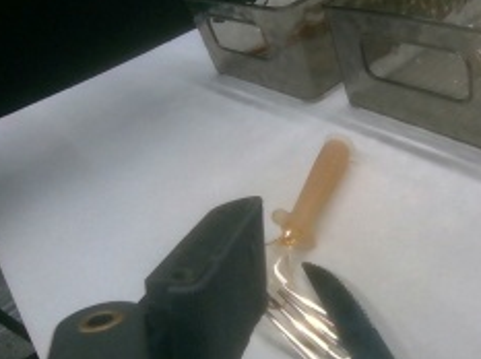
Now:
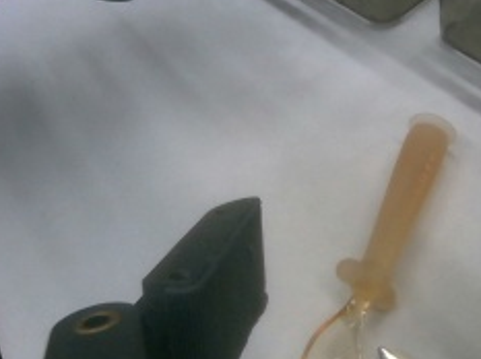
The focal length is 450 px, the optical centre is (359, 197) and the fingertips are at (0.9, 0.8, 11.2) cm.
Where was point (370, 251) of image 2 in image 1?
[296, 207]
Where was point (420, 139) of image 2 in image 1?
[328, 148]
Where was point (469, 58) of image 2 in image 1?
[368, 111]
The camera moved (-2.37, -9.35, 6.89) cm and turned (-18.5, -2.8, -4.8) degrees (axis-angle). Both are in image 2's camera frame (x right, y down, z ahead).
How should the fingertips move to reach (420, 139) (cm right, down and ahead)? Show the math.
Same point in image 1: (328, 148)
Lens distortion: small
Corrected for the turn = (328, 148) rotated by (18.5, 2.8, 4.8) degrees = (359, -11)
Parallax in y = -11 - 139 = -150 px
Pixels from centre = -11 - 197 = -208 px
Depth = (focal length · move down - pixels from centre · move ahead) / parallax = (450 · (-9.35) - (-208) · 6.89) / (-150) = (-4207.5 - (-1433.12)) / (-150) = -2774.38 / (-150) = 18.5 cm
Right of the camera = (x - centre x) · depth / focal length = (420 - 359) · 18.5 / 450 = 2.5 cm
Down from the camera = (y - centre y) · depth / focal length = (139 - 197) · 18.5 / 450 = -2.4 cm
From the fingertips = (right, down, depth) - fingertips = (2.5, -2.4, 18.5) - (0.9, 0.8, 11.2) = (1.6, -3.2, 7.3) cm
Between the fingers? no
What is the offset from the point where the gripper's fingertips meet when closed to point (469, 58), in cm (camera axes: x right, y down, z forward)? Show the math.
Same point in image 1: (368, 111)
Lens distortion: small
Corrected for the turn = (368, 111) rotated by (18.5, 2.8, 4.8) degrees = (408, -54)
Parallax in y = -54 - 58 = -112 px
Pixels from centre = -54 - 197 = -251 px
Depth = (focal length · move down - pixels from centre · move ahead) / parallax = (450 · (-9.35) - (-251) · 6.89) / (-112) = (-4207.5 - (-1729.39)) / (-112) = -2478.11 / (-112) = 22.1 cm
Right of the camera = (x - centre x) · depth / focal length = (469 - 359) · 22.1 / 450 = 5.4 cm
Down from the camera = (y - centre y) · depth / focal length = (58 - 197) · 22.1 / 450 = -6.8 cm
From the fingertips = (right, down, depth) - fingertips = (5.4, -6.8, 22.1) - (0.9, 0.8, 11.2) = (4.5, -7.6, 10.9) cm
Between the fingers? no
